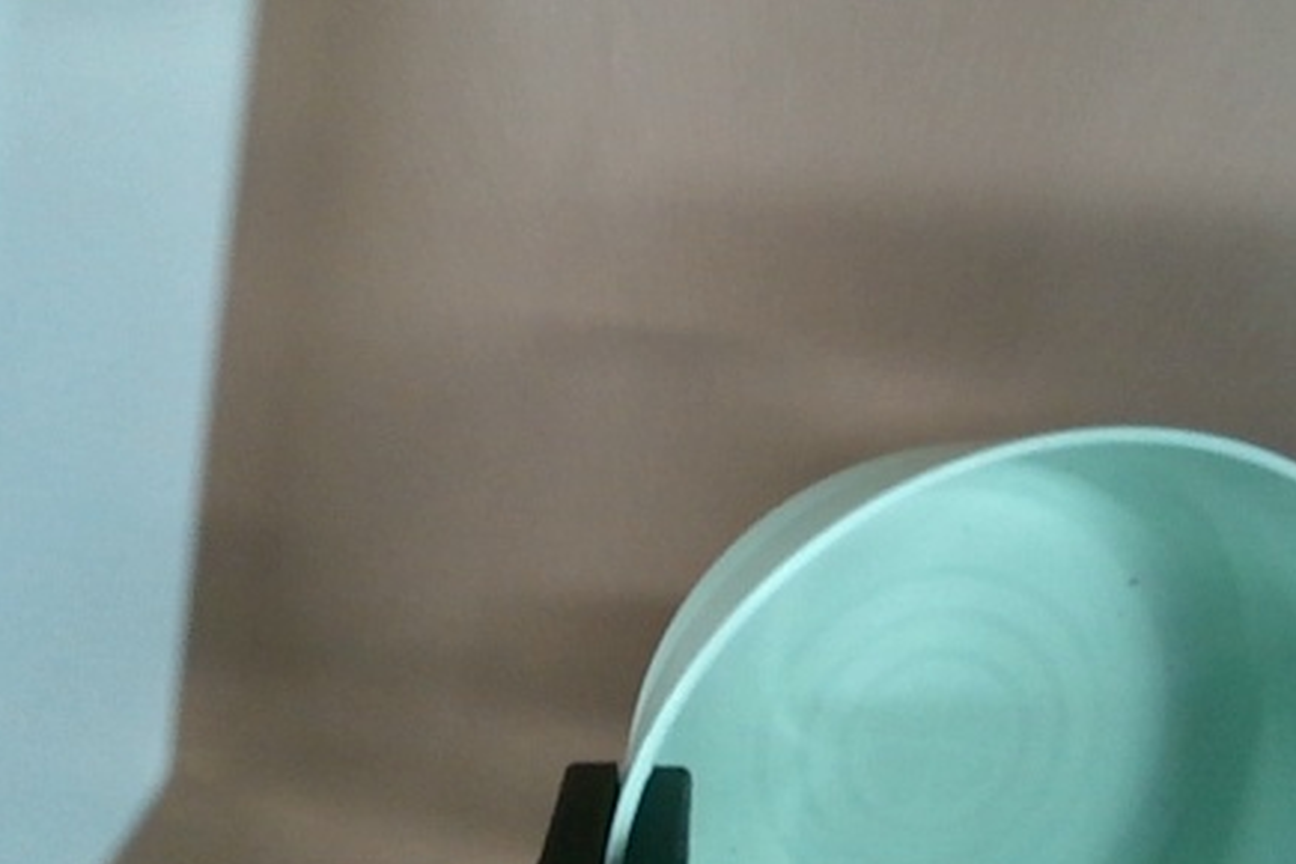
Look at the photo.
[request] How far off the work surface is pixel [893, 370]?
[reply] ~0.000 m.
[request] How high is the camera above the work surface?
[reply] ~0.226 m.
